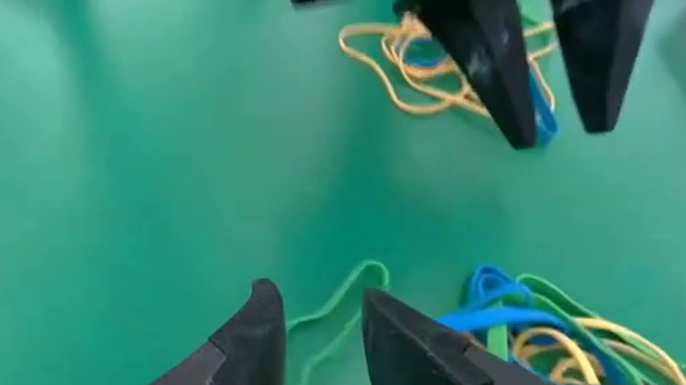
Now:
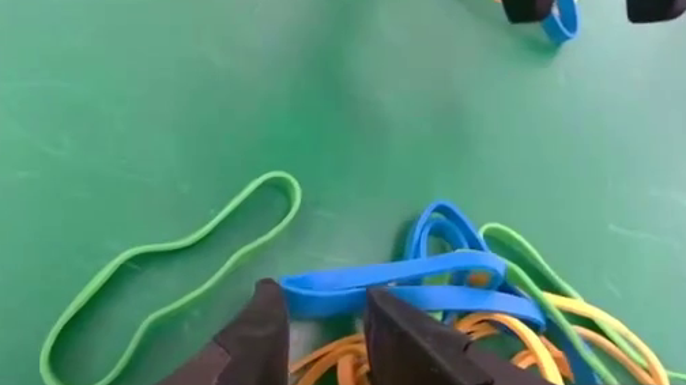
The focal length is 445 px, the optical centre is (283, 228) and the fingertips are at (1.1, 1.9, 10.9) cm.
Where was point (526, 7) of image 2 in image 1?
[516, 137]
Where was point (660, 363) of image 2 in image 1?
[677, 365]
